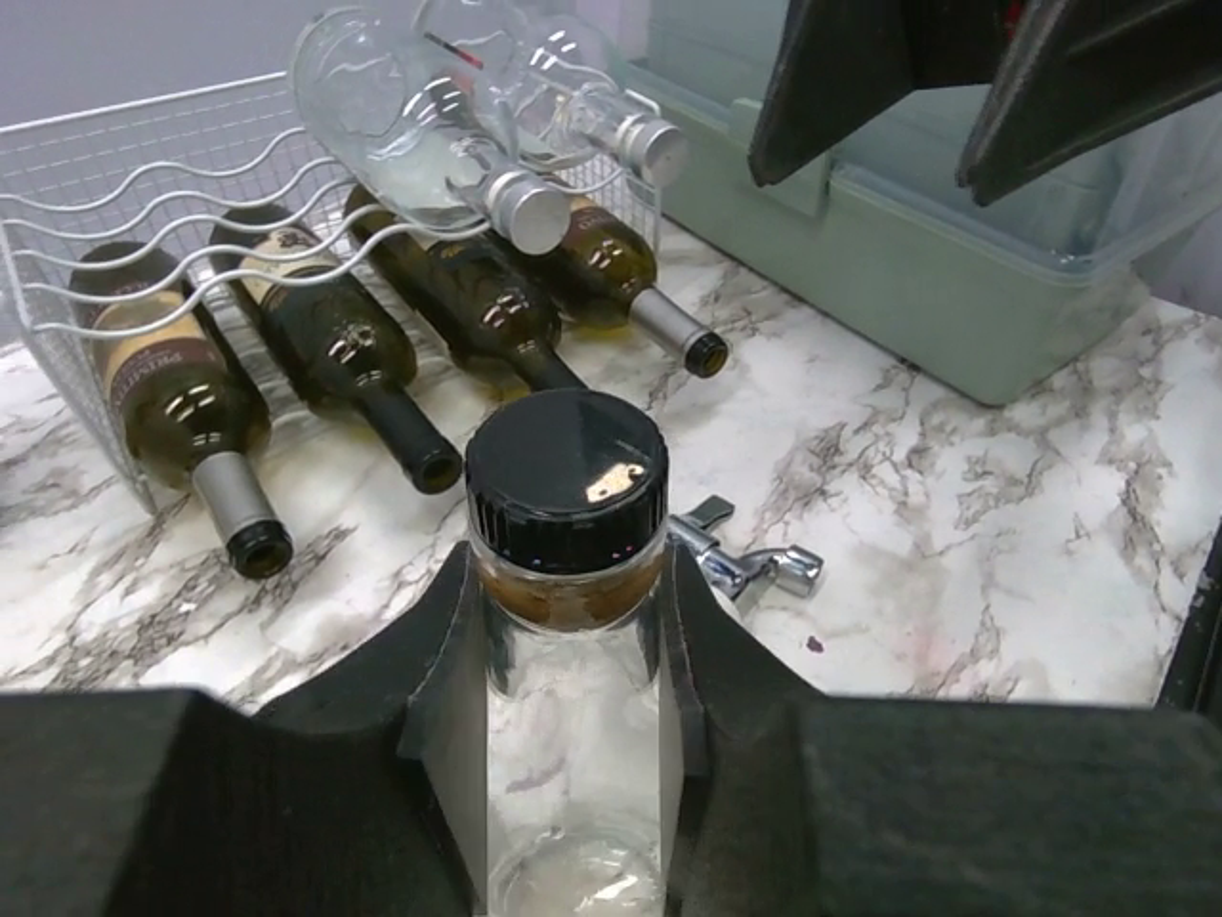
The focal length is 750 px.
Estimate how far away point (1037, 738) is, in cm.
3.3
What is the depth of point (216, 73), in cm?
58.0
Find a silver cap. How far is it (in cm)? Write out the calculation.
Pixel: (527, 209)
Endpoints: (491, 188), (562, 235)
Apparent span = √((562 - 491)² + (235 - 188)²) = 85 px
Actual span ≈ 4.1 cm
Depth = focal length · actual span / apparent span = 750 · 4.1 / 85 = 36.2 cm
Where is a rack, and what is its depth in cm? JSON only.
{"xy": [149, 170], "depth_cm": 47.3}
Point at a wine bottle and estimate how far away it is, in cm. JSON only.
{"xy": [188, 409], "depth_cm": 38.9}
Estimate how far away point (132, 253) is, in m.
0.484
